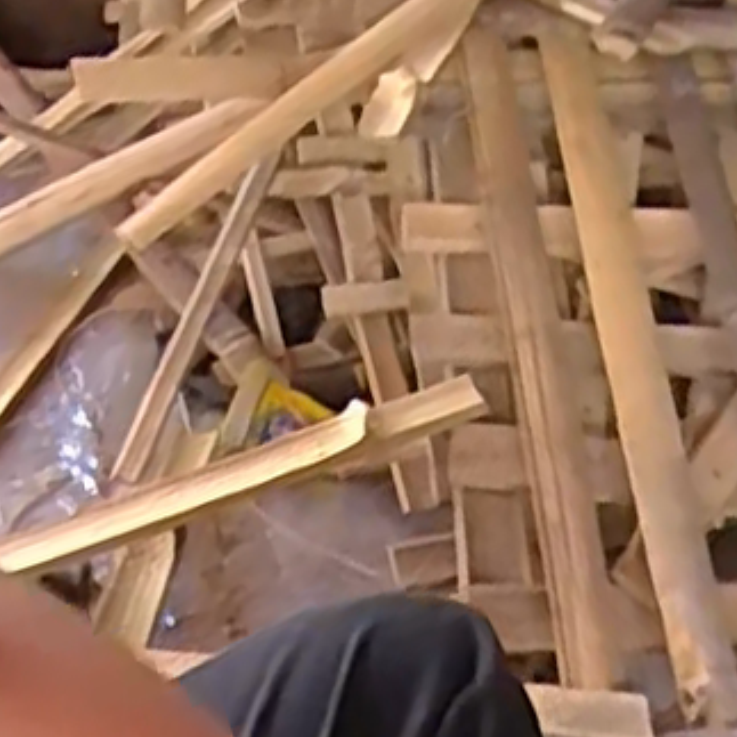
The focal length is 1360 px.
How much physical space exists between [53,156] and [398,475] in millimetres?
357

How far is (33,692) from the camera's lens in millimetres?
325

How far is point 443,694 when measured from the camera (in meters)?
0.505

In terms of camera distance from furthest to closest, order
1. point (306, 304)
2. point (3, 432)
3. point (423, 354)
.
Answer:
1. point (306, 304)
2. point (3, 432)
3. point (423, 354)

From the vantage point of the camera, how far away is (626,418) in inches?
32.24

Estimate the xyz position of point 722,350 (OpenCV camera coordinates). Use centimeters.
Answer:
(22.1, -1.2, 86.8)

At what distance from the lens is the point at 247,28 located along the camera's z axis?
101.7cm

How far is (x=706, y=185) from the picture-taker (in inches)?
35.95

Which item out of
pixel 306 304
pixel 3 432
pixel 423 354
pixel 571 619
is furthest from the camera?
pixel 306 304

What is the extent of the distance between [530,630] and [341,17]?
1.500 ft

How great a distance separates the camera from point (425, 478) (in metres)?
0.857

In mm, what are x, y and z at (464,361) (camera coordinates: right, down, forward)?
(58, -5, 835)

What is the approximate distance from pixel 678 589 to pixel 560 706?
0.093m

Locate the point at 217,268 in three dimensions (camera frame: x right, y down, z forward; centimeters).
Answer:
(-10.2, -6.8, 91.0)

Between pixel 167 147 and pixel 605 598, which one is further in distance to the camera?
pixel 167 147

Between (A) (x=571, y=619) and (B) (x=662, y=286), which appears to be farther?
(B) (x=662, y=286)

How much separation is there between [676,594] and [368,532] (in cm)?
20.5

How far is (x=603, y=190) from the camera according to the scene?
89.6cm

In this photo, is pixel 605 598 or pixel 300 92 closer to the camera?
pixel 605 598

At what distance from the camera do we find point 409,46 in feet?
2.887

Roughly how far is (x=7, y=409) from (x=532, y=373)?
36.4cm

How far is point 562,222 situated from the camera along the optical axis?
2.960ft

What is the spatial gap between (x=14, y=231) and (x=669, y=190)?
462 mm
